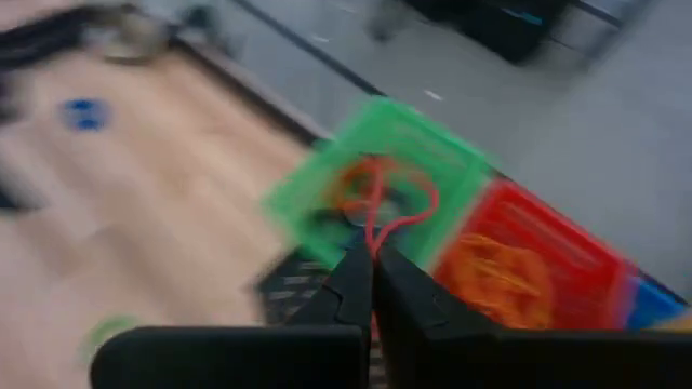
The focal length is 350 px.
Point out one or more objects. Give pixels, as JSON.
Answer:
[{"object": "thin red rubber band", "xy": [381, 209]}]

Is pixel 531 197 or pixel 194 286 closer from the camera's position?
pixel 531 197

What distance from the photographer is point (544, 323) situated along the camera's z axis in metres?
0.268

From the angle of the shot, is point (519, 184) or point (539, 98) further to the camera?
point (539, 98)

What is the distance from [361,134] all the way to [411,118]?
0.156 feet

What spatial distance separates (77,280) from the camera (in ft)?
1.234

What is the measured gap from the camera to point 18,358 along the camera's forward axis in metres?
0.333

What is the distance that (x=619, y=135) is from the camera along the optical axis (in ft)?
6.129

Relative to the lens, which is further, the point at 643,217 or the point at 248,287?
the point at 643,217

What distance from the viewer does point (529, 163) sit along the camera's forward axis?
5.500 feet

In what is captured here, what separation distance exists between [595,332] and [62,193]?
538mm

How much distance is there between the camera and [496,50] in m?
2.134

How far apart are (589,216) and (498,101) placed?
0.747m

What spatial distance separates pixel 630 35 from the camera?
241.2 centimetres

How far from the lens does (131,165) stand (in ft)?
1.502

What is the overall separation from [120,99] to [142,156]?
11.6 cm

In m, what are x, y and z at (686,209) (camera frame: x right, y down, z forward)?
(1.629, 0.059, 1.646)

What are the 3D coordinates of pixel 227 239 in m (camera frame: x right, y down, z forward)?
(-0.140, 0.052, 0.423)
